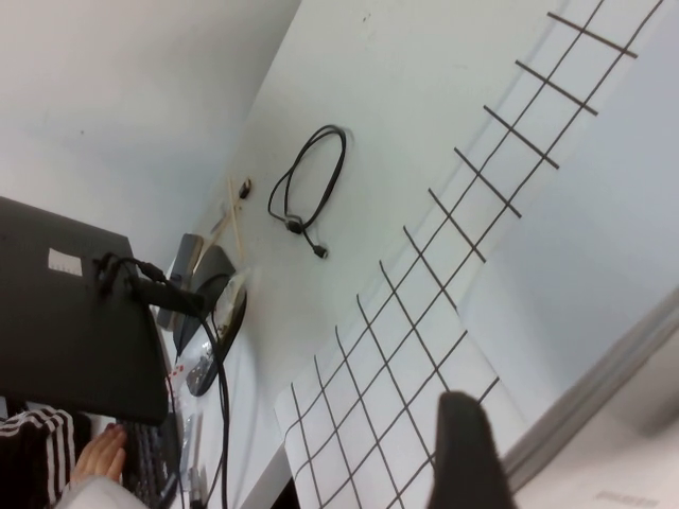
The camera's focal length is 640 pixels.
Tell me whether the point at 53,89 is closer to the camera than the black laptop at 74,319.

Nope

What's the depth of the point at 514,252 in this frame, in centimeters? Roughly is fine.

Approximately 41 cm

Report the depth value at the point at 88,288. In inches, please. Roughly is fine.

Approximately 27 in

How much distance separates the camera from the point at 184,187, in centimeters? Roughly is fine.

Approximately 107 cm

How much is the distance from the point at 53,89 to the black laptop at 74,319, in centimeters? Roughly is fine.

Approximately 45 cm

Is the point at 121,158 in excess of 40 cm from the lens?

Yep

